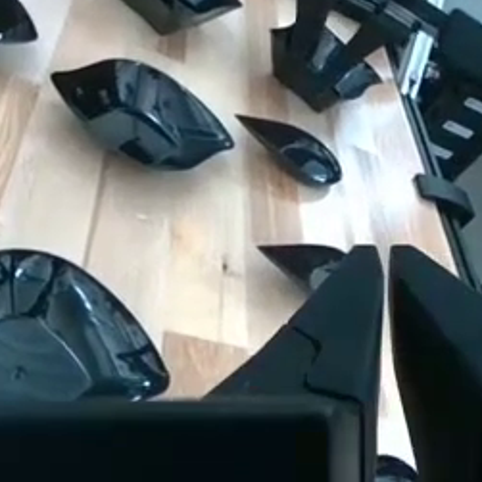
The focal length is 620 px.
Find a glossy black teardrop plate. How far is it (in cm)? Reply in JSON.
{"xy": [137, 108], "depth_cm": 36.0}
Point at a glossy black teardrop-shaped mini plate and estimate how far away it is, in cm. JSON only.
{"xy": [12, 329], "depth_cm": 24.5}
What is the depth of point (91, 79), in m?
0.361
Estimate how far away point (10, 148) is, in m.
0.331
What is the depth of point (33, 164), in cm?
33.3
